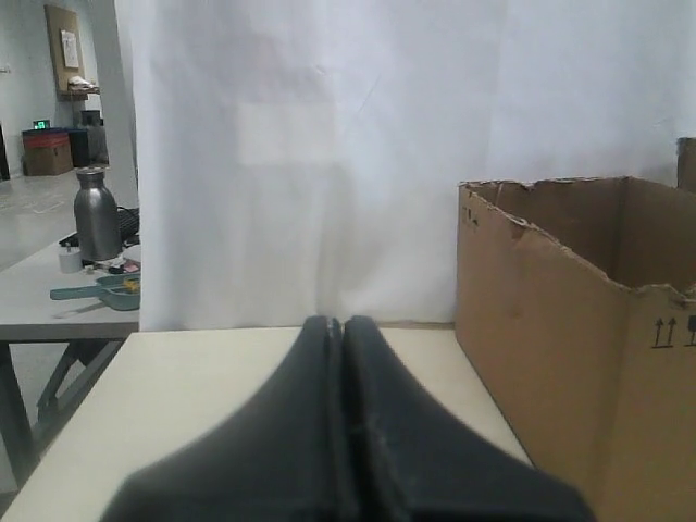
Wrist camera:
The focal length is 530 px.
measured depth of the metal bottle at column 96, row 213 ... 109.8 centimeters
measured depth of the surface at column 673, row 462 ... 36.4 centimeters
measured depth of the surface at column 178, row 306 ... 73.5 centimeters
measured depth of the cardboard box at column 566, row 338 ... 39.7 centimeters
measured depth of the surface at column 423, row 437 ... 7.1 centimeters
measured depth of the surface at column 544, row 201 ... 67.2 centimeters
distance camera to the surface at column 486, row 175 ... 70.3 centimeters
